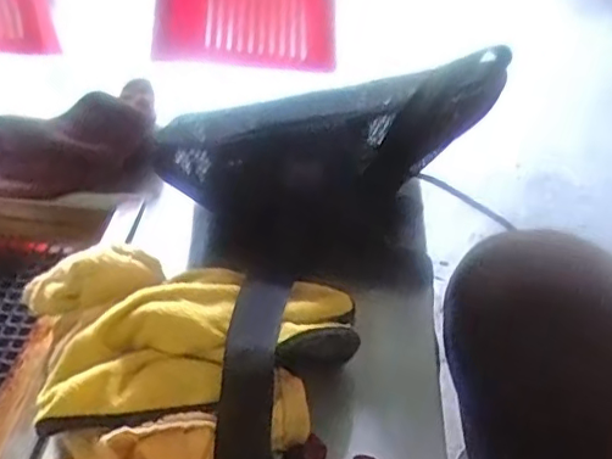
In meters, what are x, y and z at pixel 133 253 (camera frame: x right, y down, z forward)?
(-0.114, 0.016, 0.450)

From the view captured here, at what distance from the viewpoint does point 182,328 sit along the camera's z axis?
1.337ft

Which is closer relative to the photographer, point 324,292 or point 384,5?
point 324,292

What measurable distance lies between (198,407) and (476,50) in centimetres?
35.9

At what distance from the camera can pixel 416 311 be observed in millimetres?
493

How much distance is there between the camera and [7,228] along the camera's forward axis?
56.0 centimetres

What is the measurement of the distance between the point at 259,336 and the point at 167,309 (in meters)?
0.189

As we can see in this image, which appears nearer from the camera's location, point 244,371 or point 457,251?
point 244,371

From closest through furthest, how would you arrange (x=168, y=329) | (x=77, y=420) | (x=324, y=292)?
1. (x=77, y=420)
2. (x=168, y=329)
3. (x=324, y=292)

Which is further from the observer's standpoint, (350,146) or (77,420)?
(350,146)

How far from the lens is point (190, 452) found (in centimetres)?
37.4

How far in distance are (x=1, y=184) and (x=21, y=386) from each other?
19.1 centimetres

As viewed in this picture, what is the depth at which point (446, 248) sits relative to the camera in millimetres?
1387

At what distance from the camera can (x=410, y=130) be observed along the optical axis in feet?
2.049

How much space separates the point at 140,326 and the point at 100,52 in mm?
995

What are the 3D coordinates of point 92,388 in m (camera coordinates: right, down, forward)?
(-0.118, 0.088, 0.372)

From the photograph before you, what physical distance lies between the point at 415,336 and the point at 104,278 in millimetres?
218

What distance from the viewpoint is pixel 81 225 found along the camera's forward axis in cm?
56.6

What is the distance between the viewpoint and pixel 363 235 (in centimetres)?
61.4

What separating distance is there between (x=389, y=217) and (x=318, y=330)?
0.678 ft

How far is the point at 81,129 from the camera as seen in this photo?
2.000 ft

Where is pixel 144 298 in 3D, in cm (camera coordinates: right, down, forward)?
(-9.7, 4.2, 40.9)

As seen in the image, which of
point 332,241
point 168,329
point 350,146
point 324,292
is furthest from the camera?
point 332,241
